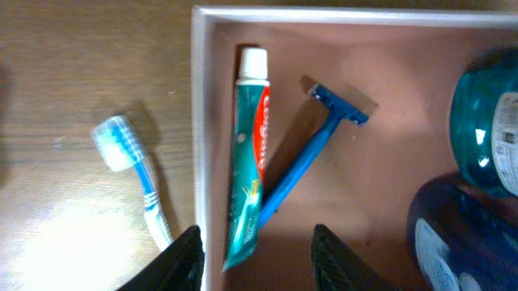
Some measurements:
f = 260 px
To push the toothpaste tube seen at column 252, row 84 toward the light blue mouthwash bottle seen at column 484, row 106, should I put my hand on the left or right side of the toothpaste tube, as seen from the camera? left
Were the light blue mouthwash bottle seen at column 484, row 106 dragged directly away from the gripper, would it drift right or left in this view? right
